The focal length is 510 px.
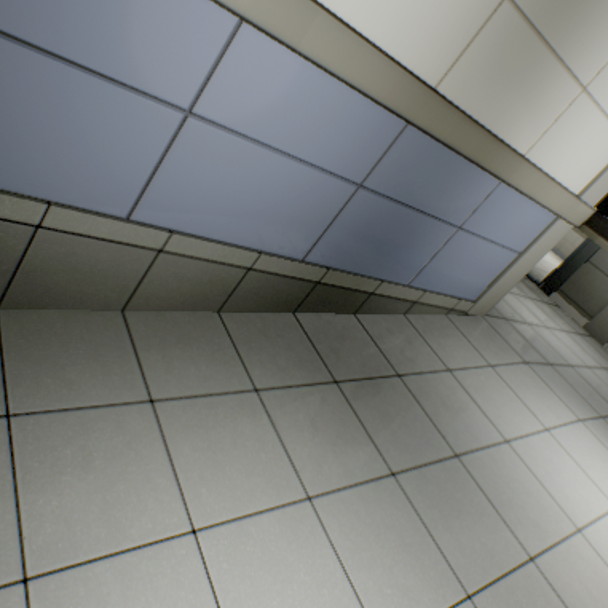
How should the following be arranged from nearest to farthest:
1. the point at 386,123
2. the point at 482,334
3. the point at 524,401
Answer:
the point at 386,123, the point at 524,401, the point at 482,334

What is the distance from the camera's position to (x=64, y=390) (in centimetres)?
185

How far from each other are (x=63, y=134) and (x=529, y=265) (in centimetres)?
350

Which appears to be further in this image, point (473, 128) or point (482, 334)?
point (482, 334)

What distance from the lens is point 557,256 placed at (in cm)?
1154

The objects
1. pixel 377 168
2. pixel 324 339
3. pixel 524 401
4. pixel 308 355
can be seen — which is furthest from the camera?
pixel 524 401

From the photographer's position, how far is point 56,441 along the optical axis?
1.71 meters

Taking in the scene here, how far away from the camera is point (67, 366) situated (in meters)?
1.92

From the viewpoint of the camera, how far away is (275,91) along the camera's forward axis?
71.6 inches

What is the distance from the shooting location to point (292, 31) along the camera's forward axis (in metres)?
1.61

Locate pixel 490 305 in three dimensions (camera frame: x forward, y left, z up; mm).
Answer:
(4211, -1474, 22)

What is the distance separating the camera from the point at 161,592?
5.17 ft

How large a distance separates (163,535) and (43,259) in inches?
41.2

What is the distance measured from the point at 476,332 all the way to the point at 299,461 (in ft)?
7.46

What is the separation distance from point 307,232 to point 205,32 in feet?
3.79

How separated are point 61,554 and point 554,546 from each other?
2.21m

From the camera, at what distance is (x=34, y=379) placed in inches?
71.4

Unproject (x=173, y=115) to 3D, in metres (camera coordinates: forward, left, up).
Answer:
(1.69, 0.46, 0.67)

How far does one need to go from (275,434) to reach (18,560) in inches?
40.5

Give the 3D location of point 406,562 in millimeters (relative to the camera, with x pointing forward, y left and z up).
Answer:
(2121, -376, -954)

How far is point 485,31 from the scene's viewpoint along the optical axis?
2092 mm

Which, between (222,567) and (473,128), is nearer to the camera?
(222,567)

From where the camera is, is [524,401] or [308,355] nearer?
[308,355]
